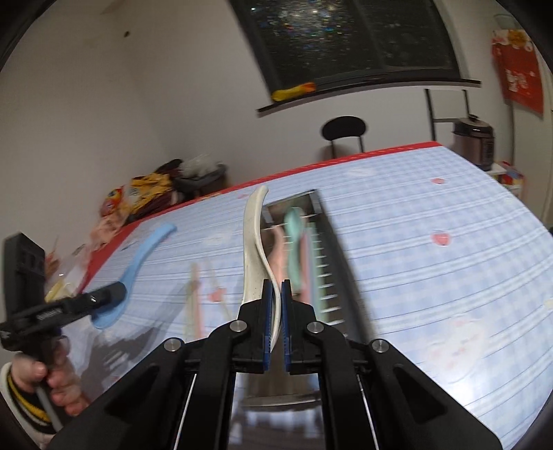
> Which one is farther, camera-wise: pixel (315, 232) or the tablecloth at pixel (432, 277)? Use a full sentence. Don't guess: give "unknown" if it isn't shown.
Of pixel (315, 232) and the tablecloth at pixel (432, 277), the camera is farther from pixel (315, 232).
> I'd like the distance from the camera to the mint spoon at pixel (294, 225). Use a full sentence. Don't guess: give "unknown" if it isn't shown.
The z-distance from the camera to the mint spoon at pixel (294, 225) is 30.7 cm.
> Next, the distance between pixel (403, 81) and pixel (220, 87). Use a full sentence.
distance from pixel (403, 81) to pixel (220, 87) is roughly 109.8 cm
> How far is the cream spoon from me, looking through this camera? Use a full sentence. Don't guess: give "unknown" if it isn't shown.
The distance between the lens and the cream spoon is 14.7 cm.
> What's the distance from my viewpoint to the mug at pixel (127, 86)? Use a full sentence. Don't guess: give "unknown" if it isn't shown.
unknown
> Give me the direct distance from pixel (254, 185) to pixel (293, 172). Use a full sentence.
Taking depth into account, pixel (254, 185) and pixel (293, 172) are 11.1 cm apart.
